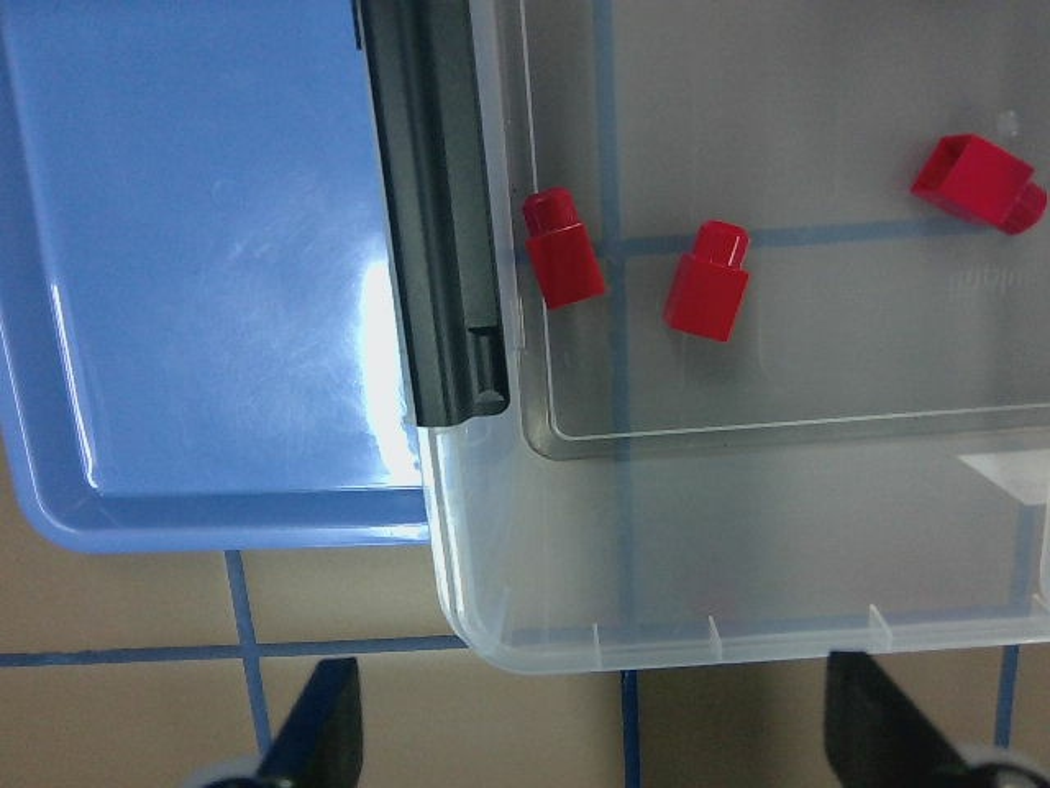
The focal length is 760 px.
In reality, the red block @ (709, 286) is 3.5 centimetres wide.
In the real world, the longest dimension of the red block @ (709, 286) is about 5.7 centimetres.
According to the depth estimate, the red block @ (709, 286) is 37.8 centimetres from the camera.
